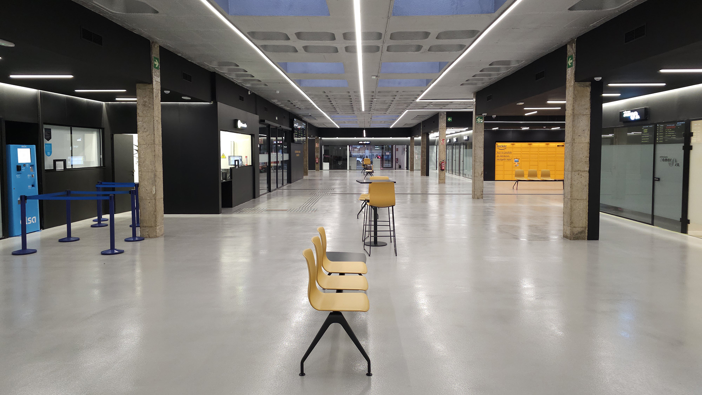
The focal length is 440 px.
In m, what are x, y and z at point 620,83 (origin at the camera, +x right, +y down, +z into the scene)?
(4.89, -2.06, 8.04)

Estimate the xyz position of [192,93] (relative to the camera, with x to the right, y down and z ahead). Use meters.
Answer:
(-3.45, -2.26, 9.61)

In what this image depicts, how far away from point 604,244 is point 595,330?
14.4 ft

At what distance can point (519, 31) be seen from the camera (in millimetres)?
7125

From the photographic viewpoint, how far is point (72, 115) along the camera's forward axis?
9688 millimetres

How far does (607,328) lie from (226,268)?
14.2 ft

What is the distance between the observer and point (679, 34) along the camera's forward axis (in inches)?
204

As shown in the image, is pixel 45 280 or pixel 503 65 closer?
pixel 45 280

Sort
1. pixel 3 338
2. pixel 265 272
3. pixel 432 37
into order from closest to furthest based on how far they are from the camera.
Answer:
pixel 3 338
pixel 265 272
pixel 432 37

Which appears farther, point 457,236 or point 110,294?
point 457,236

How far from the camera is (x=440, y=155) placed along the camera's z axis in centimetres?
2109

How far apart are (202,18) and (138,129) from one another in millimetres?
2592

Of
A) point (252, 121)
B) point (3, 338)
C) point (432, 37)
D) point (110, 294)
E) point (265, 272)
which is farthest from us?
point (252, 121)

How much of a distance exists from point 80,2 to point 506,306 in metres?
6.26

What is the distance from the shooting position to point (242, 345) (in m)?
3.42

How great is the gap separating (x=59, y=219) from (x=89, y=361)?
759cm

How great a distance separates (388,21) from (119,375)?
5.79 m

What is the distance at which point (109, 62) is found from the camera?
21.3ft

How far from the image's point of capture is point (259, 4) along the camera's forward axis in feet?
21.0

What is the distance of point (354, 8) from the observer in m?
6.17

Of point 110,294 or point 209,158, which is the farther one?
point 209,158

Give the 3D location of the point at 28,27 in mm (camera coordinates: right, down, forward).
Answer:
(-3597, -1900, 4938)

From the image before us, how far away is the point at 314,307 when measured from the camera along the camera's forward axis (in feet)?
9.70
